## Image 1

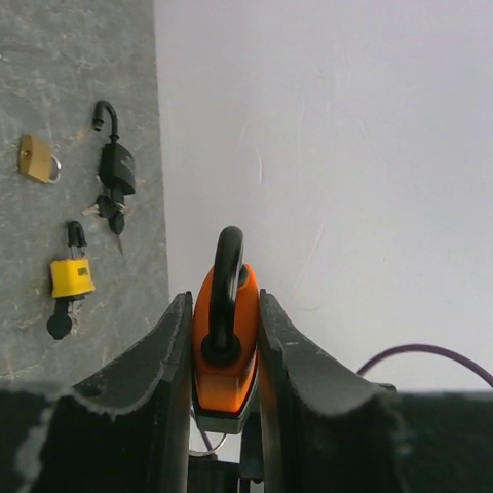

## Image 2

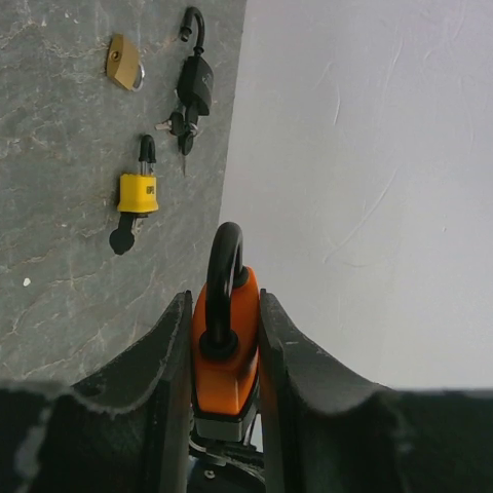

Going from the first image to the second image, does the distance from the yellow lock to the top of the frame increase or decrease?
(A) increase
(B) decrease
(B)
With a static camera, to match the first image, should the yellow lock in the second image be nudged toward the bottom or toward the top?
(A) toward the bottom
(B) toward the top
(A)
